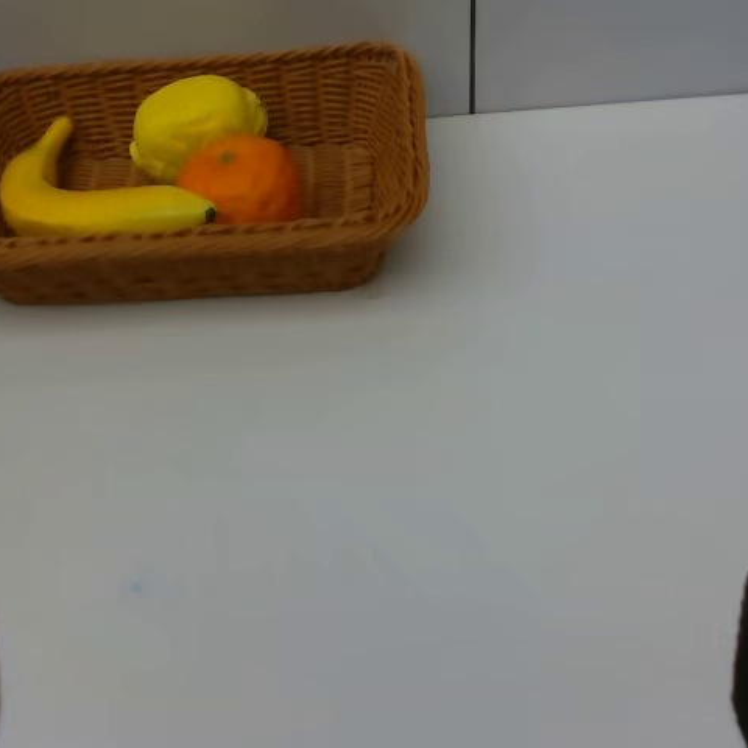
In this wrist-cam shot, is the tan basket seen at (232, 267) right of the fingers? Answer: no
The tan basket — depth? Use a full sentence. Answer: The image puts the tan basket at a depth of 53.1 cm.
